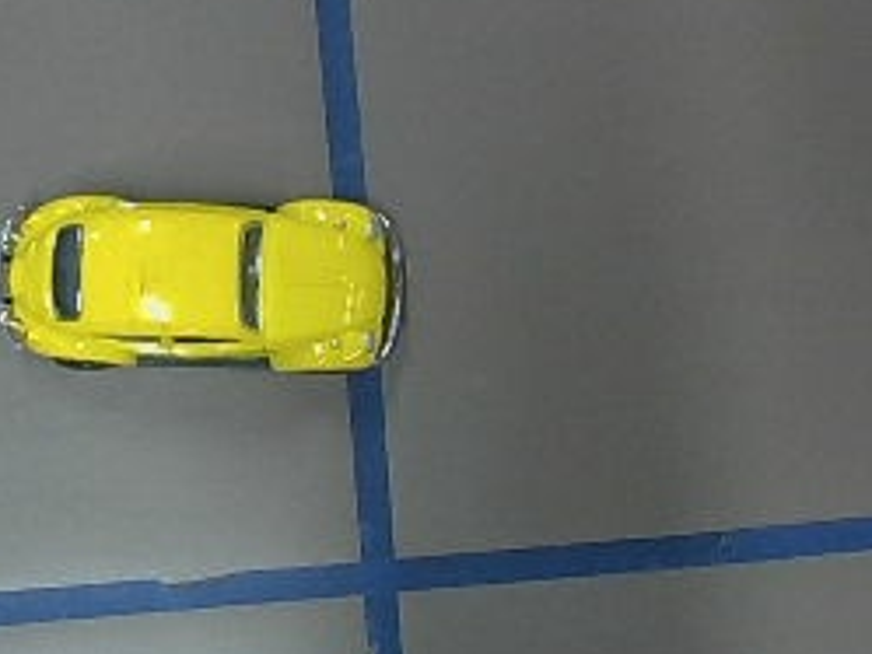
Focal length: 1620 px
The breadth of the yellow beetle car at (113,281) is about 4 cm.
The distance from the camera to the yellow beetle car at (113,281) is 45 cm.
